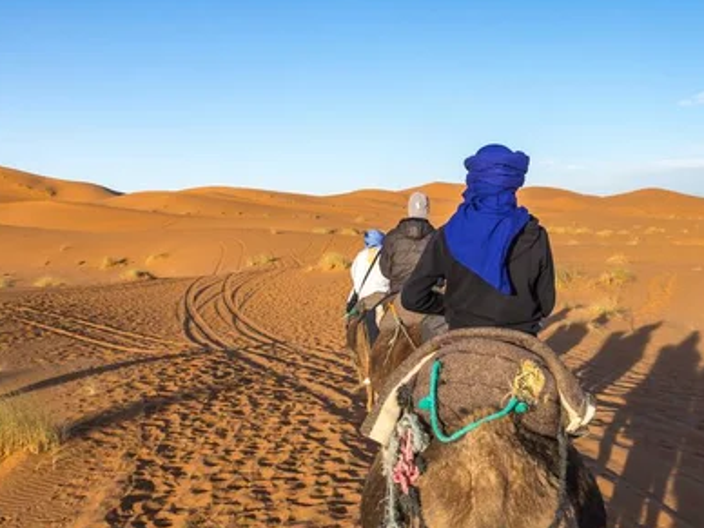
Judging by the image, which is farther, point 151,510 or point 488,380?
point 151,510

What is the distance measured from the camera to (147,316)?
2047 centimetres

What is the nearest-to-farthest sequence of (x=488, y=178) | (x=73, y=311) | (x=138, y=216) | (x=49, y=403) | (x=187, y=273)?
(x=488, y=178) < (x=49, y=403) < (x=73, y=311) < (x=187, y=273) < (x=138, y=216)

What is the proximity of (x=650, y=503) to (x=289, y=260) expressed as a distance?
105ft

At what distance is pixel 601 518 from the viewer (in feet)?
9.91

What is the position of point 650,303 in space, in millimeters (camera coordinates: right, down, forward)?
(8848, 1183, 20878)

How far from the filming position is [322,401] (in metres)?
10.0

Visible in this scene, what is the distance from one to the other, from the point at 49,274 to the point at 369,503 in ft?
119

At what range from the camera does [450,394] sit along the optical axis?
2655 mm

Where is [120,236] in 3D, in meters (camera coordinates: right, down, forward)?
(-14.75, -1.72, 48.21)

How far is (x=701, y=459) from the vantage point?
6614mm

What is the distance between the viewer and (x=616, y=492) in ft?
19.2

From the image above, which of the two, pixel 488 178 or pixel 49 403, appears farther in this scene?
pixel 49 403

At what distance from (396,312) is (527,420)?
3622 mm

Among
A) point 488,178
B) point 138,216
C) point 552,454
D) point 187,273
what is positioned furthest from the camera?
point 138,216

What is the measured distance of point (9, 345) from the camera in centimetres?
1576

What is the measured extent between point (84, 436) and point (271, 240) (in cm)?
3530

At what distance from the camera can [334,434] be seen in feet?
26.9

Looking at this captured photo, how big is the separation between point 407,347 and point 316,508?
1.47 m

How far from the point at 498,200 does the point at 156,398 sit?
8120 millimetres

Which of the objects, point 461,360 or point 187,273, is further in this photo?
point 187,273

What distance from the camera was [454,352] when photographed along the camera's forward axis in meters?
2.79

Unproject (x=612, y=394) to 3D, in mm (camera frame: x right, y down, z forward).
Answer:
(3664, 1840, 9933)
